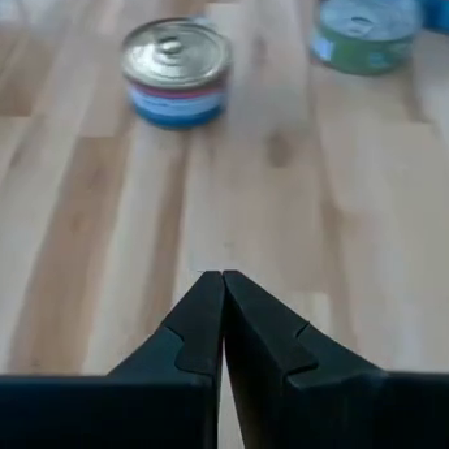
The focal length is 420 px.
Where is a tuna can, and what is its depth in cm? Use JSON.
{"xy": [177, 52], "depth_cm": 29.8}
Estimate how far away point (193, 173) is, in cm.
29.5
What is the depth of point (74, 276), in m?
0.253
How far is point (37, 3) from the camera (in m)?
0.434
